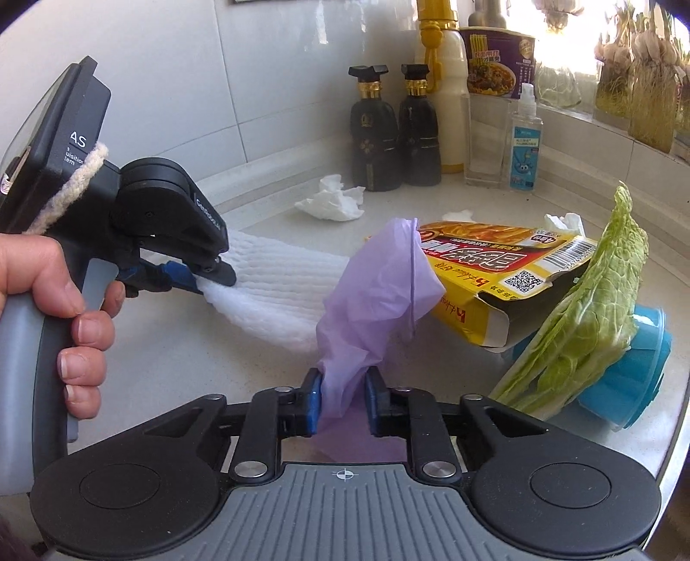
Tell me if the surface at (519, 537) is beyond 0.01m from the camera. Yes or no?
Yes

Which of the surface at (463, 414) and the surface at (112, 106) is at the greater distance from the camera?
The surface at (112, 106)

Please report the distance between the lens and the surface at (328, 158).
Approximately 0.363m

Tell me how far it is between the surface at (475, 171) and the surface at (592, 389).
Approximately 0.312m

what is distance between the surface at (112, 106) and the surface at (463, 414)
Approximately 0.357m

